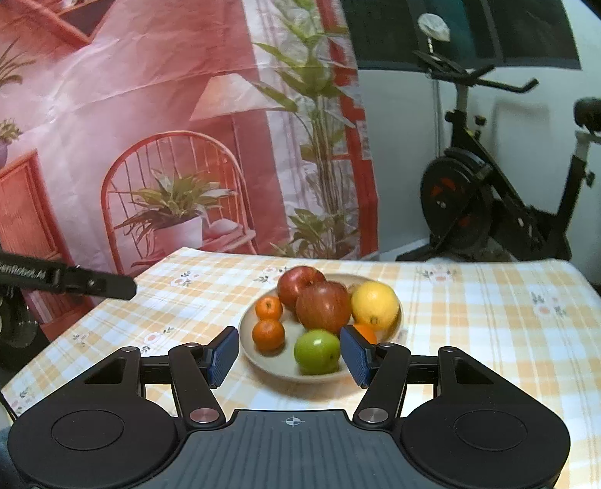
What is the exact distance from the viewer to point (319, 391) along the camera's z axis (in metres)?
0.258

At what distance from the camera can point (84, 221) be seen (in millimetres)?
594

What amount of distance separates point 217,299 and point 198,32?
0.721 metres

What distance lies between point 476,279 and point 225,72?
0.780 meters

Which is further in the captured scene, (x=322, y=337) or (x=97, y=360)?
(x=97, y=360)

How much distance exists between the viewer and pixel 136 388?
60 millimetres

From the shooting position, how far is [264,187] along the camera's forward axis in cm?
85.3

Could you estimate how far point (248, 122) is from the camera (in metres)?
0.769

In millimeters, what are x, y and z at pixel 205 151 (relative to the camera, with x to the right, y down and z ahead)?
(-256, -258, 728)

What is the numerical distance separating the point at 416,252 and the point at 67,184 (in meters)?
1.504

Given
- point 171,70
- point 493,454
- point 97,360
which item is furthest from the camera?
point 171,70

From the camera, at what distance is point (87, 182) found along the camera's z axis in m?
0.575

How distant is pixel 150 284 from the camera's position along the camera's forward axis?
551 millimetres

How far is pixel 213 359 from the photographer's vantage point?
9.7 centimetres

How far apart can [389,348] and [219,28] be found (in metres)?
0.892

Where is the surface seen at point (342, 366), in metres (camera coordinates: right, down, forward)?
(0.044, 0.123, 0.272)

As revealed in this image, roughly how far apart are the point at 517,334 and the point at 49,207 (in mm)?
966

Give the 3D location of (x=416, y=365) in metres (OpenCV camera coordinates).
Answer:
(0.041, 0.041, 0.087)

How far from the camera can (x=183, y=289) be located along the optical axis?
1.657 ft

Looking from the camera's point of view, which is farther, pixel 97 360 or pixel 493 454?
pixel 97 360

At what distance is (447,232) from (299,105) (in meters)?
0.937

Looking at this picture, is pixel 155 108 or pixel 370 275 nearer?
pixel 370 275

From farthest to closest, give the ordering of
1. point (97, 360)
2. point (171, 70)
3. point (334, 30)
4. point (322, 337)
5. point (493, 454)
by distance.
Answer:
point (334, 30) → point (171, 70) → point (97, 360) → point (322, 337) → point (493, 454)
